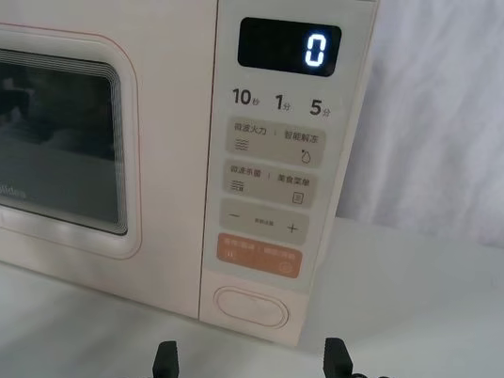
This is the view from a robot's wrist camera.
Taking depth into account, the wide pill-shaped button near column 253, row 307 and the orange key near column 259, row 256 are 45 mm apart.
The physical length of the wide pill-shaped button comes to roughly 57 mm.
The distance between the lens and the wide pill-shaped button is 273 mm.
